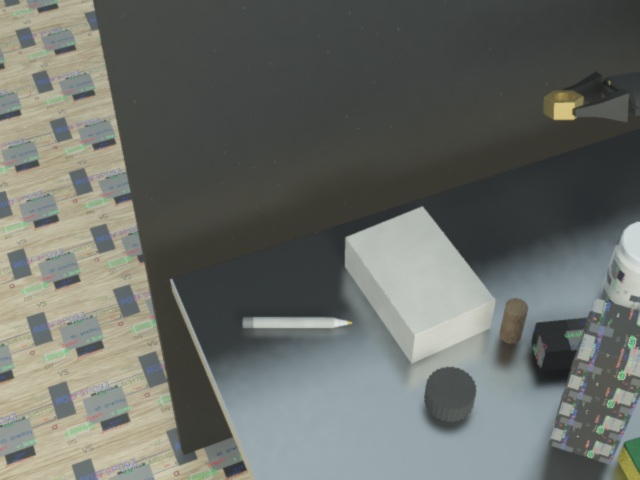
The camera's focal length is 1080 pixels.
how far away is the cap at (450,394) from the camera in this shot 128 centimetres
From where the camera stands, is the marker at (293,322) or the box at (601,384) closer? the box
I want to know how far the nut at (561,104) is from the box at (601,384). 32 centimetres
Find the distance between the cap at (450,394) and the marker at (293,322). 22 centimetres
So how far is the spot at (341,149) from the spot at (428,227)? 21 centimetres
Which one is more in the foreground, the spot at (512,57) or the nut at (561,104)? the nut at (561,104)
